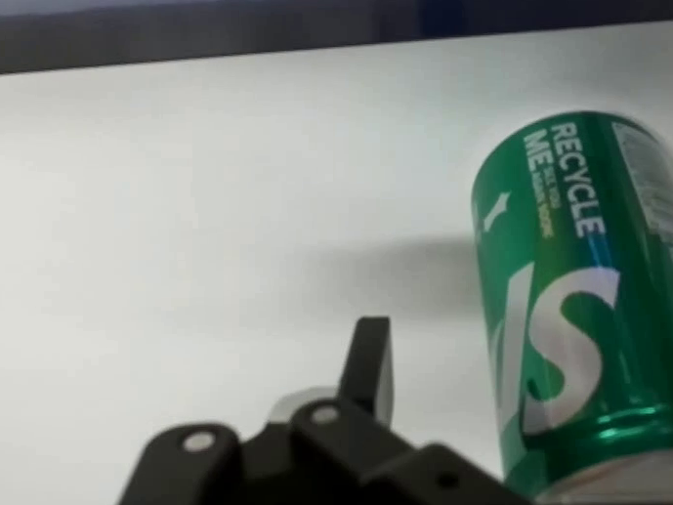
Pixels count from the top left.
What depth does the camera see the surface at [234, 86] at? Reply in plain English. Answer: 187 mm, roughly.
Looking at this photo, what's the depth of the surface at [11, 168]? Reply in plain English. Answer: The depth is 211 mm.
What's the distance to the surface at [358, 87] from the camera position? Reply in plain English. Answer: Around 184 mm.
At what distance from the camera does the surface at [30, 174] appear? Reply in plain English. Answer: Depth: 212 mm.
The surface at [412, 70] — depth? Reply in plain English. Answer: Roughly 180 mm from the viewpoint.
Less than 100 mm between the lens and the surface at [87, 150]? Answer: No
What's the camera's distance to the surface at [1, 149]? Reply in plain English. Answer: I'd say 207 mm.
